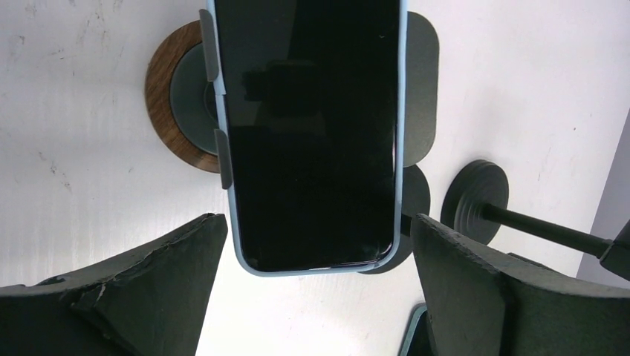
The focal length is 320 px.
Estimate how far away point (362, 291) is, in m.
0.32
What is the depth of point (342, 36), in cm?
12.4
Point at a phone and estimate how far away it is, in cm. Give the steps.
Position in the image: (309, 83)
Endpoints: (227, 137), (403, 137)
Apparent size = 403 - 227 = 176 px
Physical size: about 7.4 cm
Depth = focal length * physical size / apparent size = 320 * 7.4 / 176 = 13.5 cm
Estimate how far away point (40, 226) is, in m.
0.17
